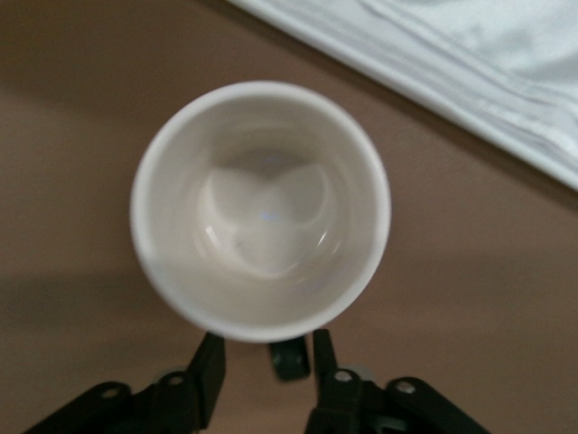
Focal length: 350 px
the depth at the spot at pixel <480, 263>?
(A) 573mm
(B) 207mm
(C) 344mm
B
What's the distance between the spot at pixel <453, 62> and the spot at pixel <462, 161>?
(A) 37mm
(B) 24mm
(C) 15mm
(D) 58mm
D
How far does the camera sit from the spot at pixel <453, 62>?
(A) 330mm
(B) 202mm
B
